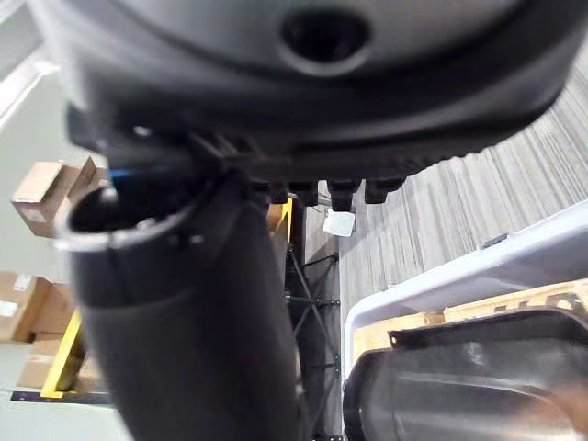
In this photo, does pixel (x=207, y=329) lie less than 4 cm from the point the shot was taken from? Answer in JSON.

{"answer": false}

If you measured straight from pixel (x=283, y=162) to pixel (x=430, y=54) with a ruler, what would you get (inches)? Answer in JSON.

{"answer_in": 1.3}

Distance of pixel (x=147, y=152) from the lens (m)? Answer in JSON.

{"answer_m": 0.054}

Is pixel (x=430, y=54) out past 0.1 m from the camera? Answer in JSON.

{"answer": false}

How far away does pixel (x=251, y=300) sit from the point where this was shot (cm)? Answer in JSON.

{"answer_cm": 6.3}

